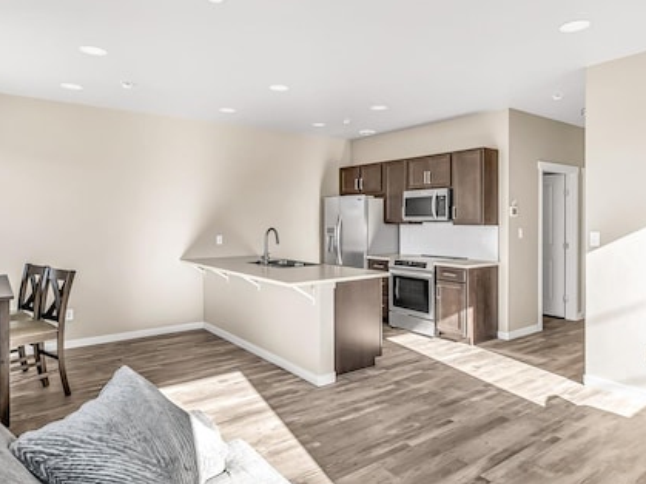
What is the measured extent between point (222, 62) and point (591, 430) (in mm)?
3691

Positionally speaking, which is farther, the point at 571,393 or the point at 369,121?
the point at 369,121

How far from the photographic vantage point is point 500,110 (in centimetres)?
522

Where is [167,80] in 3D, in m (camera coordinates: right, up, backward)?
(-1.35, 1.41, -4.38)

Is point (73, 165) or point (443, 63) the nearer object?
point (443, 63)

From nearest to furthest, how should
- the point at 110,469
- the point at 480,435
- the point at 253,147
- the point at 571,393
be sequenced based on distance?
the point at 110,469
the point at 480,435
the point at 571,393
the point at 253,147

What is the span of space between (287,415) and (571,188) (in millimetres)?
4811

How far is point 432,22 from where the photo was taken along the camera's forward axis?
303cm

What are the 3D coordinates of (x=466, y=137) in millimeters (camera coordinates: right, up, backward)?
(1692, 1222, -5627)

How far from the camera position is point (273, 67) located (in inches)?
155

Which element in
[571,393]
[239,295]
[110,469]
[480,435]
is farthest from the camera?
[239,295]

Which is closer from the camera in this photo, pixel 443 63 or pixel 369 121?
pixel 443 63

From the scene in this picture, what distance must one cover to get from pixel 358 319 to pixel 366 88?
6.95 ft

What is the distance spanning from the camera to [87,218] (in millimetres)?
5328

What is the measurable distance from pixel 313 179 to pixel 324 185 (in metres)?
0.21

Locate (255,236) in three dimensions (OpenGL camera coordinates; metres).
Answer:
(-0.88, 0.07, -6.47)

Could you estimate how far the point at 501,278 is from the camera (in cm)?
533

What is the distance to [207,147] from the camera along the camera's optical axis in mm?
6064

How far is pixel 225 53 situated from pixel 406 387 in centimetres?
290

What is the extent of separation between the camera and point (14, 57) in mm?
3840

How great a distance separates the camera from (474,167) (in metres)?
5.24

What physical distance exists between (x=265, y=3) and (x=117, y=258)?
12.0ft

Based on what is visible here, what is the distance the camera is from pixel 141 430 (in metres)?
1.39
